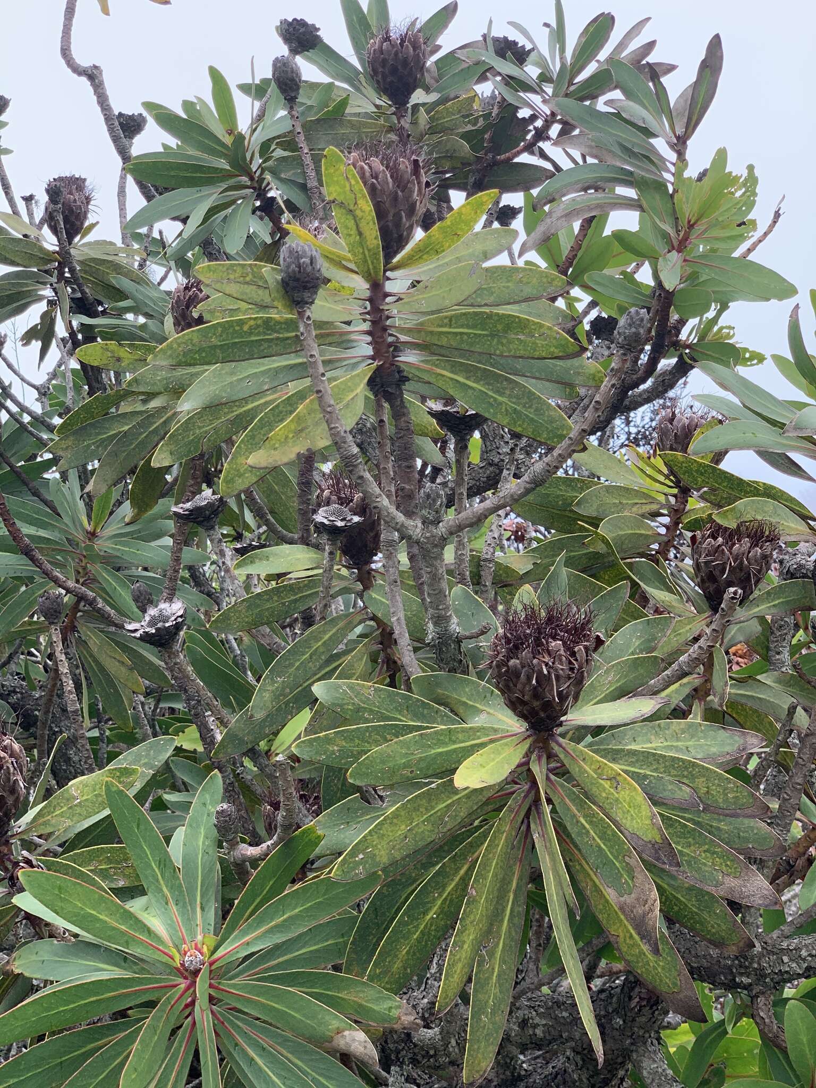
Operator: which is deeper the green leaf at pixel (x=561, y=916) or the branch at pixel (x=696, y=648)
(a) the green leaf (b) the branch
Robot: (b) the branch
Operator: which is deeper the spot at (x=564, y=688) or the spot at (x=296, y=670)
(a) the spot at (x=564, y=688) (b) the spot at (x=296, y=670)
Robot: (b) the spot at (x=296, y=670)
Operator: How far would I have to move to get from the green leaf at pixel (x=561, y=916) to the brown seed cone at pixel (x=543, y=661) in a straight line?
(a) 0.06 m (b) 0.13 m
Robot: (b) 0.13 m
Operator: I want to know how far the brown seed cone at pixel (x=543, y=661) is from the camera.
(a) 0.69 m (b) 1.34 m
Robot: (a) 0.69 m
Operator: what is distance of the spot at (x=380, y=916) to the camera
(a) 0.38 m (b) 0.74 m
Robot: (b) 0.74 m
